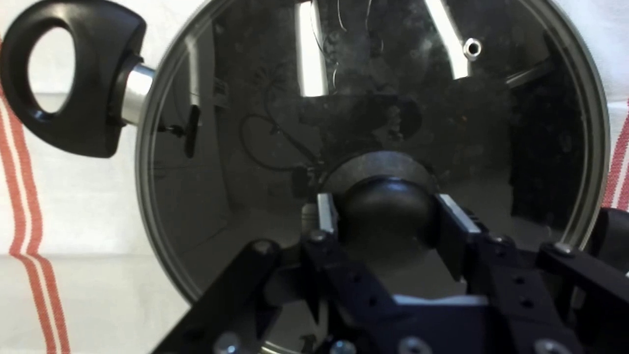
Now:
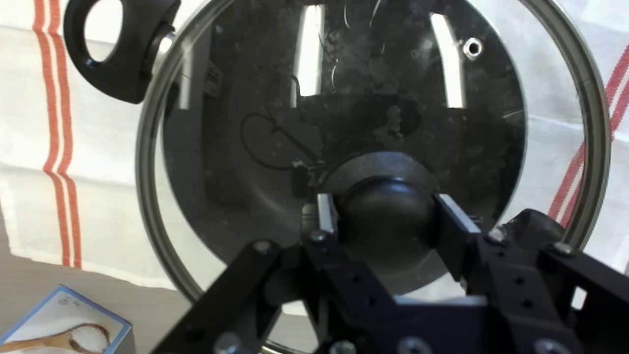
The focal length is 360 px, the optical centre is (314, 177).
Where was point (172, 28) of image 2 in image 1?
[139, 59]
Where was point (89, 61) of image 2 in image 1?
[39, 113]
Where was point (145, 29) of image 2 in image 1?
[105, 63]
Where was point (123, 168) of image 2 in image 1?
[105, 235]
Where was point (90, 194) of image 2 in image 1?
[70, 273]
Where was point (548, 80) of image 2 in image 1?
hidden
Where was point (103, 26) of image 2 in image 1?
[60, 74]
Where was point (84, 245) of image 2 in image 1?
[71, 333]
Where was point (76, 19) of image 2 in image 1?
[15, 62]
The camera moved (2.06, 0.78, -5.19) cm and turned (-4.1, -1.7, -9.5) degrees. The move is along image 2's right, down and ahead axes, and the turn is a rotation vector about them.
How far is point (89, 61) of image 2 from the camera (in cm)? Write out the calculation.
In image 1: (39, 113)
Lens distortion: small
Without the rotation = (39, 113) rotated by (4.1, 1.7, 9.5) degrees = (67, 44)
Disparity in x = 67 - 89 = -22 px
Pixels from centre = 67 - 314 = -247 px
Depth = (focal length * move right - pixels from centre * move ahead) / disparity = (360 * 2.06 - (-247) * (-5.19)) / (-22) = (741.6 - 1281.93) / (-22) = -540.33 / (-22) = 24.6 cm
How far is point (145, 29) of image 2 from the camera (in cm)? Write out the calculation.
In image 1: (105, 63)
Lens distortion: small
Without the rotation = (105, 63) rotated by (4.1, 1.7, 9.5) degrees = (137, 3)
Disparity in y = 3 - 29 = -26 px
Pixels from centre = 3 - 177 = -174 px
Depth = (focal length * move down - pixels from centre * move ahead) / disparity = (360 * 0.78 - (-174) * (-5.19)) / (-26) = (280.8 - 903.06) / (-26) = -622.26 / (-26) = 23.9 cm
